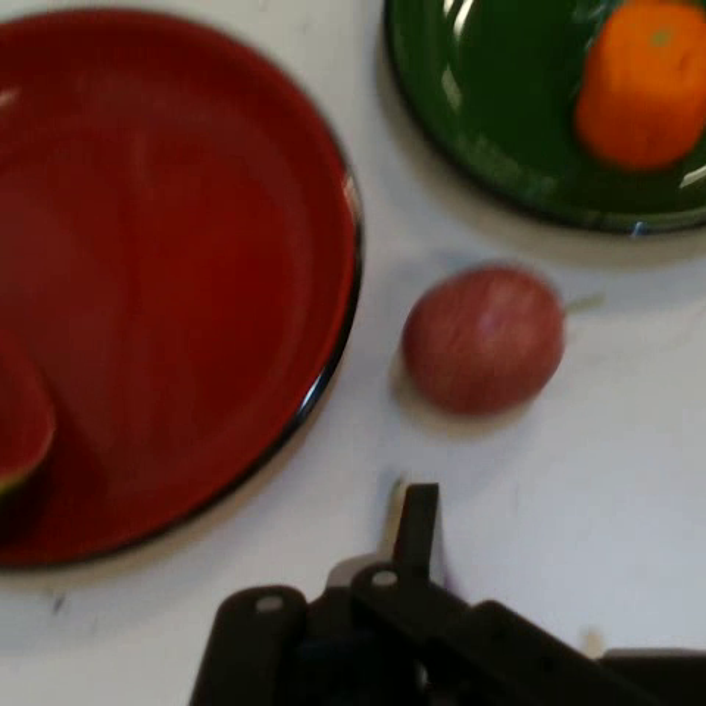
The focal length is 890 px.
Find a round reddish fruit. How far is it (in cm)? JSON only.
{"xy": [483, 339], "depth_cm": 33.7}
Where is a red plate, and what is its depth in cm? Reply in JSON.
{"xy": [177, 264], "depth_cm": 39.8}
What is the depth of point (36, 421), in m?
0.349
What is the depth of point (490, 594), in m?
0.354
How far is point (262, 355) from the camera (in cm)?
38.2
